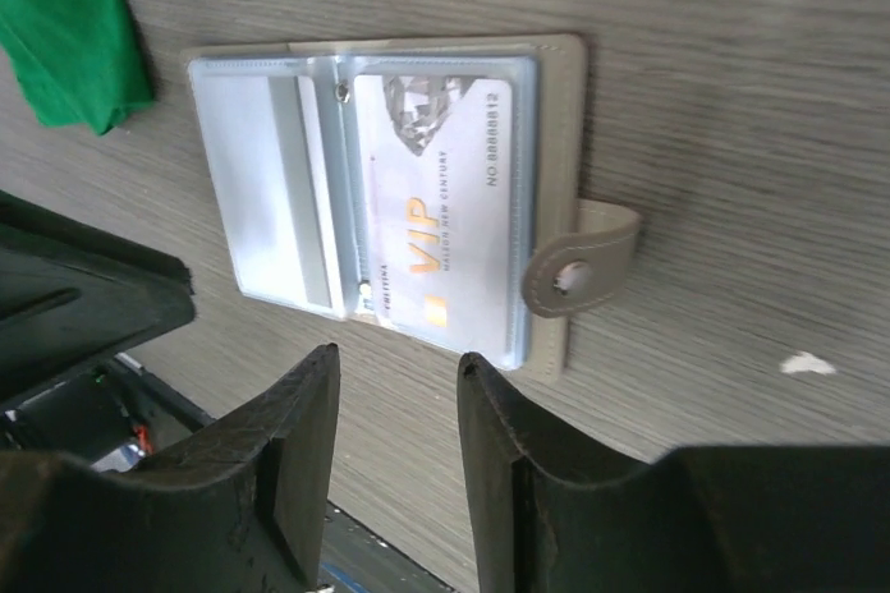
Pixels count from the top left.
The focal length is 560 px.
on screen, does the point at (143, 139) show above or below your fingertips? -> above
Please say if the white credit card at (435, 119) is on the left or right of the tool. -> right
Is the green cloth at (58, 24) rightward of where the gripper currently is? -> no
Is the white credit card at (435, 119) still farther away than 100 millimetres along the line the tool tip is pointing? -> no
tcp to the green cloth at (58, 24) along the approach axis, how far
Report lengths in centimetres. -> 16.2 centimetres
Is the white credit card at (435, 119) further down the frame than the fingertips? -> no
